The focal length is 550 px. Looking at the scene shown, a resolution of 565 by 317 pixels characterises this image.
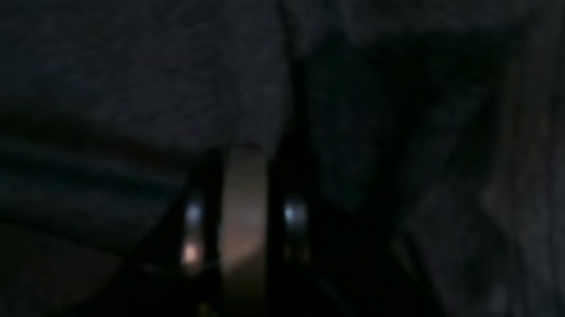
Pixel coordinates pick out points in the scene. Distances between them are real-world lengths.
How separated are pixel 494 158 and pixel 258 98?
0.188 ft

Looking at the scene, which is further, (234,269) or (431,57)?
(431,57)

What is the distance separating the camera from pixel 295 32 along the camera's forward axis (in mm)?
128

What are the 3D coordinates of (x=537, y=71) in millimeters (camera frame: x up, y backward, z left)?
(18, -126, -56)

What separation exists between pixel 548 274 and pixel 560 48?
55 mm

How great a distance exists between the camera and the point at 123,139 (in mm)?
138

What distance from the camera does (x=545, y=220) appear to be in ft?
0.441

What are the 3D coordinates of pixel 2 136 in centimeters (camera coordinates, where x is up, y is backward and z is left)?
(0.6, -14.1, 7.3)

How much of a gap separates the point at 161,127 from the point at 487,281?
0.092 metres

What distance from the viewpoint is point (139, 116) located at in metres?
0.136

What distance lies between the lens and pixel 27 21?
132 mm

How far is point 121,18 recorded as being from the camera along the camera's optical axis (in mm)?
130

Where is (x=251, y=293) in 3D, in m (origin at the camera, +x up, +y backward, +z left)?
(-0.022, -0.086, 0.005)

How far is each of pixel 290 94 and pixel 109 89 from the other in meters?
0.044

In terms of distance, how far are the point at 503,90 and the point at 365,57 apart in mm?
32

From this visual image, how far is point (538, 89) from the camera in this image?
127mm

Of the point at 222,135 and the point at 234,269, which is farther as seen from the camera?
the point at 222,135

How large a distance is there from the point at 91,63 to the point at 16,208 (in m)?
0.047

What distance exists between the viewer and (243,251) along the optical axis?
0.086 metres

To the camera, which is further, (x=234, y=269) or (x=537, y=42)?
(x=537, y=42)

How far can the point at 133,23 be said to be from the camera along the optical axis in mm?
130
